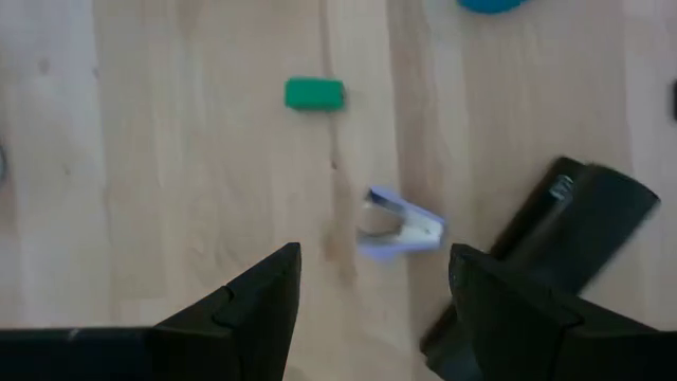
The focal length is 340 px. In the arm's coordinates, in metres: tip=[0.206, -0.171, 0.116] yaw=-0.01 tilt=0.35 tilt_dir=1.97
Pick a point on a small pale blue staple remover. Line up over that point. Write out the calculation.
Small pale blue staple remover: at (401, 224)
Going straight down, the gripper lands at: (383, 215)
Offset right in the image ≈ 0.012 m
Offset up in the image ≈ -0.006 m
Image right, in the arm's axes = (cos(yaw), sin(yaw)) = (cos(-0.01), sin(-0.01)) = (1.000, -0.010)
Image up, in the arm's axes = (-sin(yaw), cos(yaw)) = (0.010, 1.000)
Move = offset right · image right + offset up · image up = 0.012 · (1.000, -0.010) + (-0.006) · (0.010, 1.000) = (0.012, -0.006) m
Goal = tip + move = (0.206, -0.171) + (0.012, -0.006) = (0.218, -0.177) m
Length of the move = √(0.012² + (-0.006)²) = 0.013 m
Lined up to begin with (within 0.02 m)? 0.013 < 0.02, so yes
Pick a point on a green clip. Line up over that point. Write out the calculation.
Green clip: at (314, 93)
Going straight down, the gripper lands at: (383, 215)
Offset right in the image ≈ -0.045 m
Offset up in the image ≈ 0.082 m
Image right, in the arm's axes = (cos(yaw), sin(yaw)) = (cos(-0.01), sin(-0.01)) = (1.000, -0.010)
Image up, in the arm's axes = (-sin(yaw), cos(yaw)) = (0.010, 1.000)
Move = offset right · image right + offset up · image up = -0.045 · (1.000, -0.010) + 0.082 · (0.010, 1.000) = (-0.044, 0.082) m
Goal = tip + move = (0.206, -0.171) + (-0.044, 0.082) = (0.162, -0.089) m
Length of the move = √((-0.044)² + 0.082²) = 0.093 m
Lined up to begin with (within 0.02 m)? 0.093 ≥ 0.02, so no
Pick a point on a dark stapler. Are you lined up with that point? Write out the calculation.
Dark stapler: at (550, 249)
Going straight down, the gripper lands at: (383, 215)
Offset right in the image ≈ 0.087 m
Offset up in the image ≈ -0.012 m
Image right, in the arm's axes = (cos(yaw), sin(yaw)) = (cos(-0.01), sin(-0.01)) = (1.000, -0.010)
Image up, in the arm's axes = (-sin(yaw), cos(yaw)) = (0.010, 1.000)
Move = offset right · image right + offset up · image up = 0.087 · (1.000, -0.010) + (-0.012) · (0.010, 1.000) = (0.087, -0.013) m
Goal = tip + move = (0.206, -0.171) + (0.087, -0.013) = (0.293, -0.184) m
Length of the move = √(0.087² + (-0.013)²) = 0.088 m
Lined up (within 0.02 m)? 0.088 ≥ 0.02, so no
